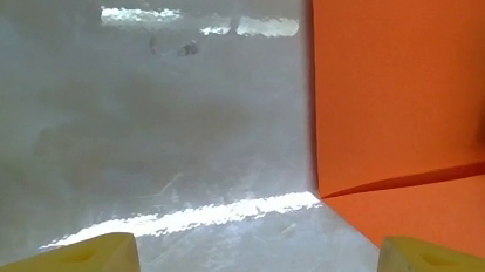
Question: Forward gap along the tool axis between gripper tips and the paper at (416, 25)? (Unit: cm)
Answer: 8.1

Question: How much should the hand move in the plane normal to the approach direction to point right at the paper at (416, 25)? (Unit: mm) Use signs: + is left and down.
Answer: (-53, -23)

